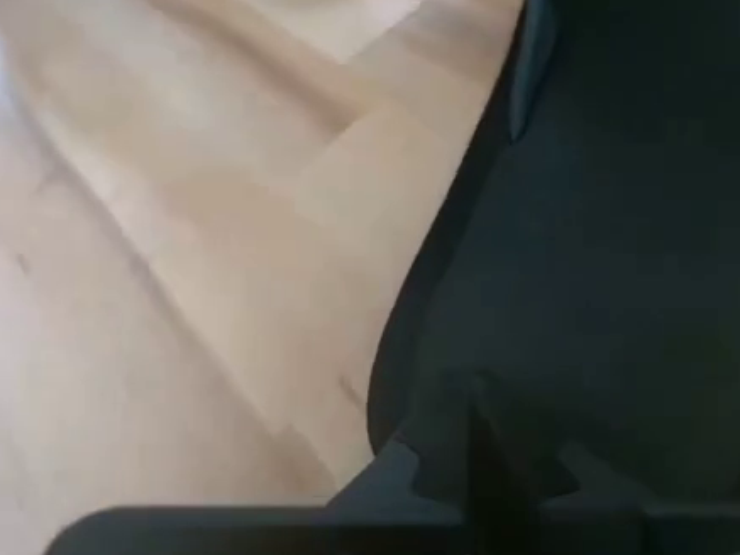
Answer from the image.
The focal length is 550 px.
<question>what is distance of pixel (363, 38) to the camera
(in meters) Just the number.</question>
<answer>0.196</answer>
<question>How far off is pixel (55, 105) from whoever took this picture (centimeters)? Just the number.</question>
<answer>21.8</answer>
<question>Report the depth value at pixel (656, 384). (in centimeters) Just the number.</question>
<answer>11.0</answer>
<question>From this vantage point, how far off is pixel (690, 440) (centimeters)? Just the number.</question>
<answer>10.3</answer>
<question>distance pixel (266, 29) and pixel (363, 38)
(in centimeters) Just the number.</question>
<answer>4.1</answer>
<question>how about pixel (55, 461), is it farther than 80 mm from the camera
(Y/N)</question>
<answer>Y</answer>
